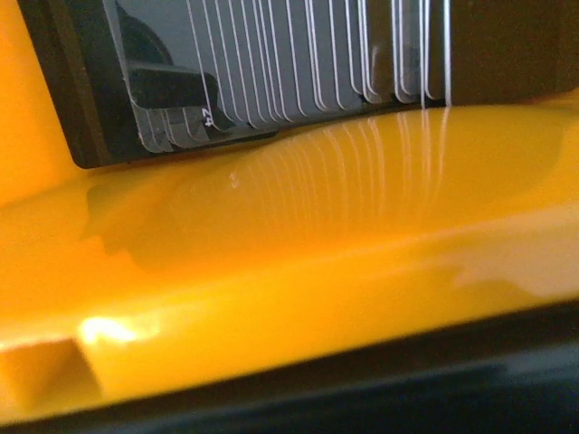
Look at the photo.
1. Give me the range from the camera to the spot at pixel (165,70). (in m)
0.076 m
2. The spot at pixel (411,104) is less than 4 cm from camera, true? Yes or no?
No
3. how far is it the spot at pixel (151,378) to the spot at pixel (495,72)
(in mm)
92 mm
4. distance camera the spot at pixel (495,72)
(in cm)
8.2 cm
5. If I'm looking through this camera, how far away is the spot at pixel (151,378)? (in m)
0.029 m
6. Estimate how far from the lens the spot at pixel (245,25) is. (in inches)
2.9 in
